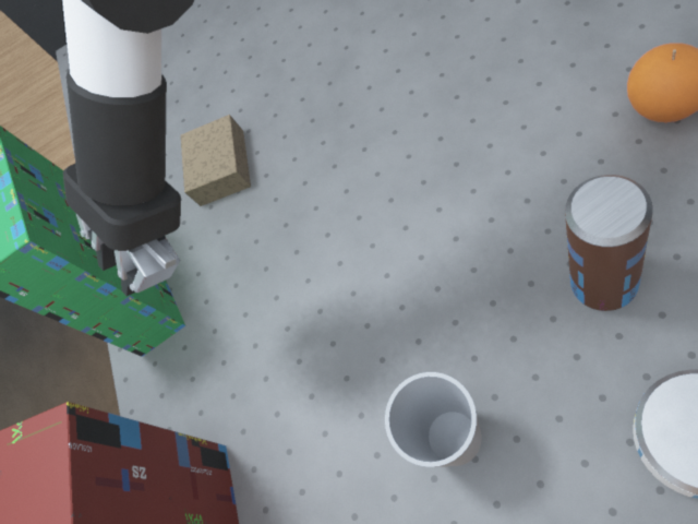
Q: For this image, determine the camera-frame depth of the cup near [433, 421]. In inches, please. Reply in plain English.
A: The picture puts the cup near [433, 421] at a depth of 20.0 inches.
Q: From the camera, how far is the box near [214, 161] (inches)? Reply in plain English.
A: The distance from the camera to the box near [214, 161] is 26.6 inches.
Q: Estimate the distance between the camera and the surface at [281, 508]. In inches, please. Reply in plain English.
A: The surface at [281, 508] appears at a camera distance of 20.8 inches.
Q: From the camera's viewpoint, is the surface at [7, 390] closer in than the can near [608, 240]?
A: no
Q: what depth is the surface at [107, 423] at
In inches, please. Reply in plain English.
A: The z-distance from the camera to the surface at [107, 423] is 16.7 inches.
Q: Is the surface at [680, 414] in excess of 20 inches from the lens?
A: no
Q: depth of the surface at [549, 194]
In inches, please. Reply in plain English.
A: The distance between the camera and the surface at [549, 194] comes out to 22.0 inches.
